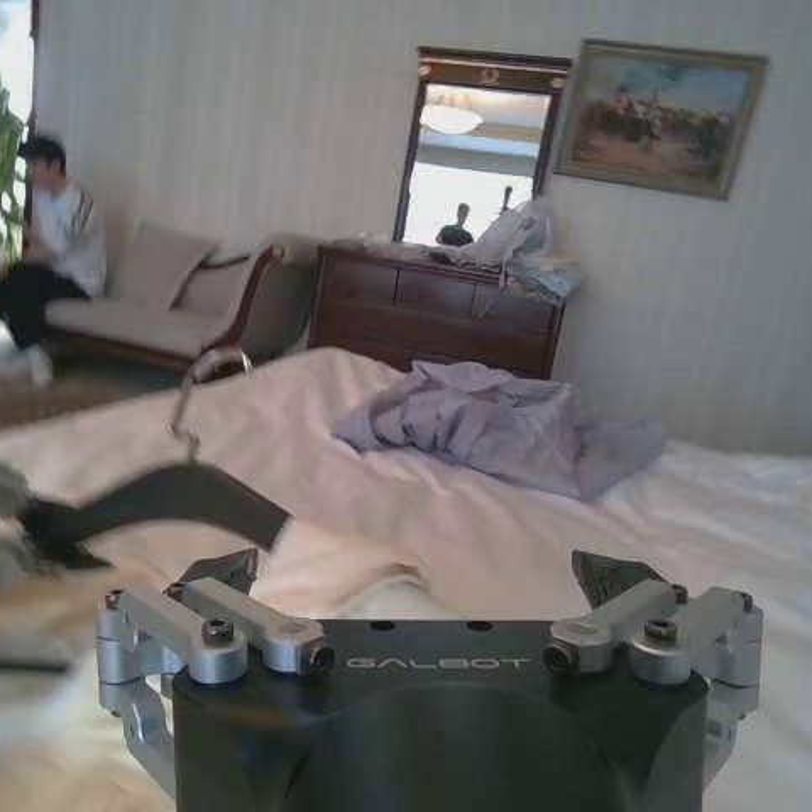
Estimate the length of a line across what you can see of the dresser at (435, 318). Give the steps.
Real size ≈ 111.7 cm
Endpoints: (317, 299), (558, 338)
Size in pixels = √((558 − 317)² + (338 − 299)²) = 244 px
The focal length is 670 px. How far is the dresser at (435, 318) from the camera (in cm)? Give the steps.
Depth = focal length × real size ÷ size in pixels = 670 × 111.7 ÷ 244 = 306.7 cm
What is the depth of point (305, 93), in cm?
346.0
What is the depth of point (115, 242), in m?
3.921
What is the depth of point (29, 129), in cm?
395.6
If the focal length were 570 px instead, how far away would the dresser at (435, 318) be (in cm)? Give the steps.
Depth = focal length × real size ÷ size in pixels = 570 × 111.7 ÷ 244 = 260.9 cm
